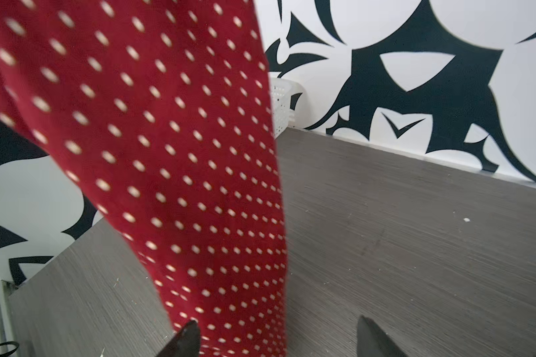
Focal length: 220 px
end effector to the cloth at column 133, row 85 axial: 3.9 cm
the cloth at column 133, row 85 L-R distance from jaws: 5.7 cm left
